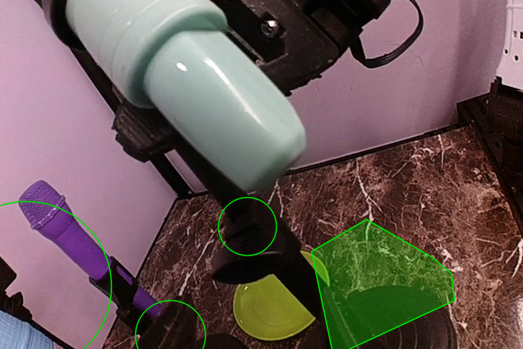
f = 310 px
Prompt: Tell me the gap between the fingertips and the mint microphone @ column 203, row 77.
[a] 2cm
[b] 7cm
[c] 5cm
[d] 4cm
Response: b

